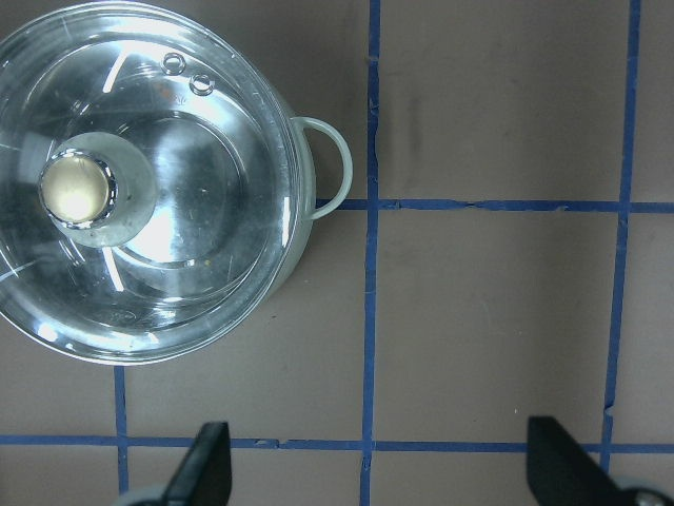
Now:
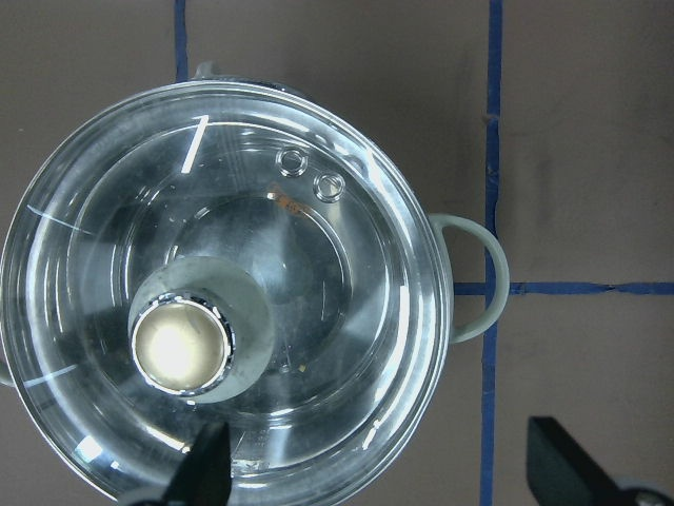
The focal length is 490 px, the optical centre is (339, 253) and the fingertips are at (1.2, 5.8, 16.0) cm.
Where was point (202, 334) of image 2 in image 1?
[91, 178]
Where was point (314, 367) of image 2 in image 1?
[217, 261]
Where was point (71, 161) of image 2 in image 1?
[3, 67]
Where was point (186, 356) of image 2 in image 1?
[78, 195]
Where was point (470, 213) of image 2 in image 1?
[354, 140]
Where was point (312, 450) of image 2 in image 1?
[196, 313]
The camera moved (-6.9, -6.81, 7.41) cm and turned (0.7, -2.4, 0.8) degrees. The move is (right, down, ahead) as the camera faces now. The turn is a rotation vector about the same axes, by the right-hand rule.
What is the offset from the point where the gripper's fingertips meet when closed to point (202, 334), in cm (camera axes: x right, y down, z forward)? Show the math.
In image 1: (91, 178)
Lens distortion: small
With the camera's turn undone = (91, 178) rotated by (-0.7, 2.4, -0.8) degrees = (116, 189)
Disparity in y = 189 - 334 = -145 px
Pixels from centre = 189 - 253 = -64 px
Depth = (focal length · move down - pixels from centre · move ahead) / disparity = (490 · (-6.81) - (-64) · 7.41) / (-145) = (-3336.9 - (-474.24)) / (-145) = -2862.66 / (-145) = 19.7 cm
Right of the camera = (x - centre x) · depth / focal length = (202 - 339) · 19.7 / 490 = -5.5 cm
Down from the camera = (y - centre y) · depth / focal length = (334 - 253) · 19.7 / 490 = 3.3 cm
From the fingertips = (right, down, depth) - fingertips = (-5.5, 3.3, 19.7) - (1.2, 5.8, 16.0) = (-6.7, -2.5, 3.7) cm
Between the fingers? no
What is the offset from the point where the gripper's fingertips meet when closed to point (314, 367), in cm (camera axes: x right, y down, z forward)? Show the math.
In image 1: (217, 261)
Lens distortion: small
With the camera's turn undone = (217, 261) rotated by (-0.7, 2.4, -0.8) degrees = (239, 268)
Disparity in y = 268 - 367 = -99 px
Pixels from centre = 268 - 253 = 15 px
Depth = (focal length · move down - pixels from centre · move ahead) / disparity = (490 · (-6.81) - 15 · 7.41) / (-99) = (-3336.9 - 111.15) / (-99) = -3448.05 / (-99) = 34.8 cm
Right of the camera = (x - centre x) · depth / focal length = (314 - 339) · 34.8 / 490 = -1.8 cm
Down from the camera = (y - centre y) · depth / focal length = (367 - 253) · 34.8 / 490 = 8.1 cm
From the fingertips = (right, down, depth) - fingertips = (-1.8, 8.1, 34.8) - (1.2, 5.8, 16.0) = (-3.0, 2.3, 18.8) cm
Between the fingers? no
